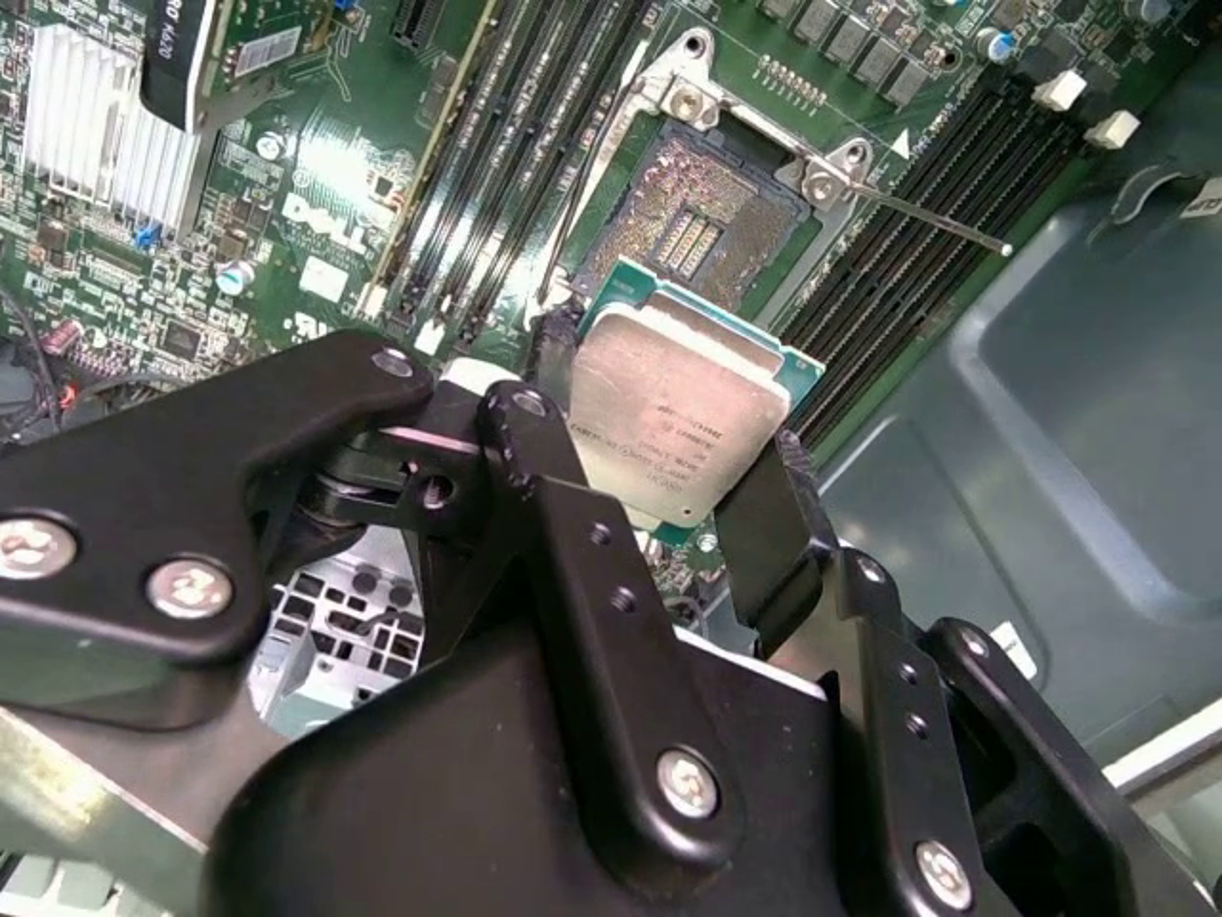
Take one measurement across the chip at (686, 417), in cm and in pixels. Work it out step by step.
Physical size: about 4.2 cm
Edge pixels: (574, 354), (757, 458)
Size in pixels = sqrt((757 - 574)^2 + (458 - 354)^2) = 210 px
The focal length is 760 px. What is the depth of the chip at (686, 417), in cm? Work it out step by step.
Depth = focal length * physical size / size in pixels = 760 * 4.2 / 210 = 15.2 cm
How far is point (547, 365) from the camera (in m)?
0.132
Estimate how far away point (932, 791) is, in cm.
7.8
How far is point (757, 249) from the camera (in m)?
0.233
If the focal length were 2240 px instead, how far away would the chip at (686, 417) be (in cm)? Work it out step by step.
Depth = focal length * physical size / size in pixels = 2240 * 4.2 / 210 = 44.8 cm
